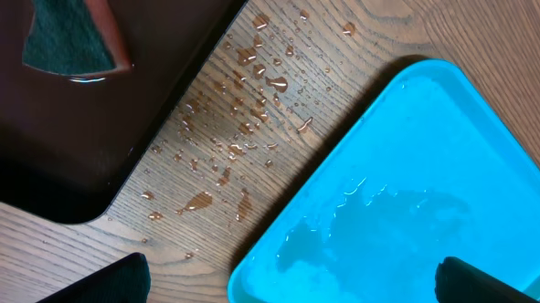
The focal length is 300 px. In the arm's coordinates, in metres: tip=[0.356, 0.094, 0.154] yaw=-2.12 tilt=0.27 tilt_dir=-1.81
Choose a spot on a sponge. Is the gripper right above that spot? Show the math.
Sponge: at (68, 36)
Going straight down, the gripper lands at: (241, 136)
Gap right in the image ≈ -0.095 m
Gap up in the image ≈ 0.072 m
Image right, in the arm's axes = (cos(yaw), sin(yaw)) = (cos(-2.12), sin(-2.12)) = (-0.522, -0.853)
Image up, in the arm's axes = (-sin(yaw), cos(yaw)) = (0.853, -0.522)
Move = gap right × image right + gap up × image up = -0.095 × (-0.522, -0.853) + 0.072 × (0.853, -0.522) = (0.111, 0.043) m
New position = tip + move = (0.356, 0.094) + (0.111, 0.043) = (0.467, 0.137) m
Distance to move = √(0.111² + 0.043²) = 0.119 m
Lined up (within 0.02 m)? 0.119 ≥ 0.02, so no
